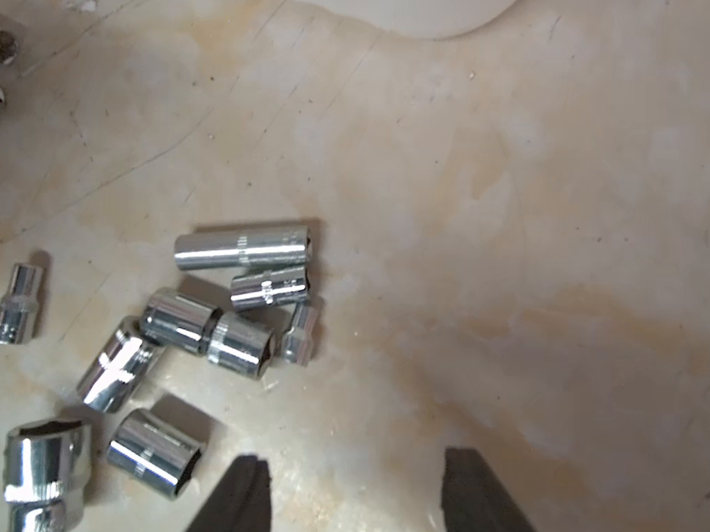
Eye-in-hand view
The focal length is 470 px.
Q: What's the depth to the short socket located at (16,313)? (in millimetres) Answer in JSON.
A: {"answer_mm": 164}
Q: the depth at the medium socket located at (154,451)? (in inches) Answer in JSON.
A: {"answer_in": 5.9}
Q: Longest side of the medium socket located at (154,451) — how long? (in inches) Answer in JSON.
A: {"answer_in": 1.1}
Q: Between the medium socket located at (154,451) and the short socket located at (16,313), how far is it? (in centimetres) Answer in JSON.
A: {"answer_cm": 6.9}
